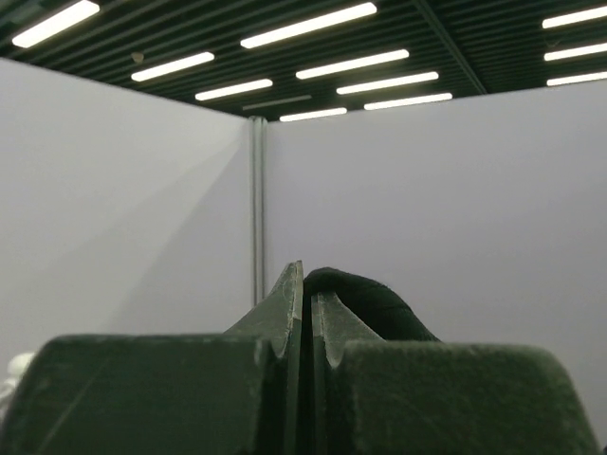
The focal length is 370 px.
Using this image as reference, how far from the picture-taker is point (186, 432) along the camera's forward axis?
2.9 centimetres

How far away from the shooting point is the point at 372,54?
2787 mm

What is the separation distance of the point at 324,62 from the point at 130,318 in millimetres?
2777

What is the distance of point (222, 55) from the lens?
2927mm

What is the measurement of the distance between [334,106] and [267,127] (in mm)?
2956

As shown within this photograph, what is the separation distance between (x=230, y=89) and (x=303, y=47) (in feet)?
3.215

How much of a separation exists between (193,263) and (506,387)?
0.816 metres

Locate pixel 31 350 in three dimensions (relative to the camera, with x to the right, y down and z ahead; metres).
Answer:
(-0.419, 0.180, 0.552)

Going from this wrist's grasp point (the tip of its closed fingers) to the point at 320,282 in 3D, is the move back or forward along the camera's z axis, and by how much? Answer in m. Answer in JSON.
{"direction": "back", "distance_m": 0.027}

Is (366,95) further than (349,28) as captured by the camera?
Yes

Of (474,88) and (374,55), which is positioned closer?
(374,55)

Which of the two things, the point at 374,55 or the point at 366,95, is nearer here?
the point at 374,55

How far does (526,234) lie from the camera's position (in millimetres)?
658

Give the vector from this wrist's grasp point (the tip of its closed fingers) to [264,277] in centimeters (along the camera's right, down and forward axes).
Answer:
(-11.5, 10.0, 80.3)

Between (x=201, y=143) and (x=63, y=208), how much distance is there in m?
0.311

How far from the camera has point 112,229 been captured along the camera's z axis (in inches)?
25.52

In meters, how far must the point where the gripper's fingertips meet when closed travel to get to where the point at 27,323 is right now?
0.591

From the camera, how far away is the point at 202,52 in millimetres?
2904

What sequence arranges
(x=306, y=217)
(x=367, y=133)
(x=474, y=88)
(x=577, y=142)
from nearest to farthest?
1. (x=577, y=142)
2. (x=367, y=133)
3. (x=306, y=217)
4. (x=474, y=88)

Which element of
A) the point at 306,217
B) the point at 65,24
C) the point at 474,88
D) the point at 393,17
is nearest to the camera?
the point at 306,217

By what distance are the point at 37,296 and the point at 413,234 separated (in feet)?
2.177

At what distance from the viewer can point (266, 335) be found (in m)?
0.080

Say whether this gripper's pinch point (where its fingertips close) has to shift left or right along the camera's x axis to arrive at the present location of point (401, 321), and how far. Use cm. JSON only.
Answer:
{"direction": "right", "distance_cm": 3.3}

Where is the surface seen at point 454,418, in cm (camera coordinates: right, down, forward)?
(1.2, 1.5, 3.0)

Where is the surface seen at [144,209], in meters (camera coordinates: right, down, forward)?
(-0.312, -0.040, 0.699)

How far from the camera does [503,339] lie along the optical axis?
684 millimetres

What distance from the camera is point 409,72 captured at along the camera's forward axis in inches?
122.43
